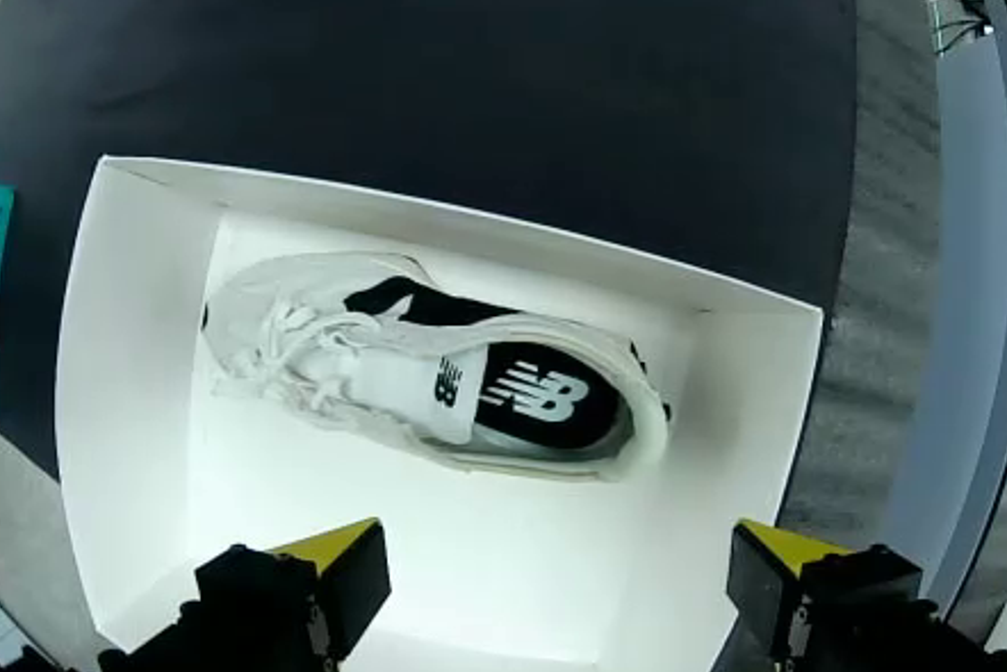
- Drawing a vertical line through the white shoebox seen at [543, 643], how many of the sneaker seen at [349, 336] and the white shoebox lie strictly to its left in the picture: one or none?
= one
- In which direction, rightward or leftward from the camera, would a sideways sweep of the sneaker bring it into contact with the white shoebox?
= rightward
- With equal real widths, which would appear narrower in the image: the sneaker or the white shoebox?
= the white shoebox
